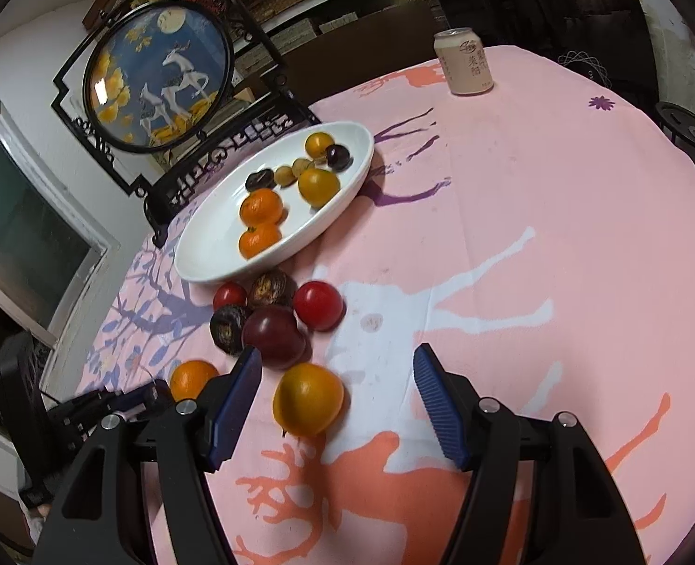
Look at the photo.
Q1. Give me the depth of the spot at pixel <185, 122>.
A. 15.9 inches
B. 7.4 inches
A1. A. 15.9 inches

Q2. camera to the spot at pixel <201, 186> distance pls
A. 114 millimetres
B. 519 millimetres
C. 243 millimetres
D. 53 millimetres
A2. B. 519 millimetres

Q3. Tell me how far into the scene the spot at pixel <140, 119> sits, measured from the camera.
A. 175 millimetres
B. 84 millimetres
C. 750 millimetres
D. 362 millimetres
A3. D. 362 millimetres

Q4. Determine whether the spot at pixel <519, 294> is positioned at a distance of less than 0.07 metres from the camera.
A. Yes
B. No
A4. B. No

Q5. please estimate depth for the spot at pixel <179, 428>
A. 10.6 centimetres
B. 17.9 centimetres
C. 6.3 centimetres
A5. C. 6.3 centimetres

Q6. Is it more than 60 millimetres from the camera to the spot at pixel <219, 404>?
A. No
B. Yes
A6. B. Yes

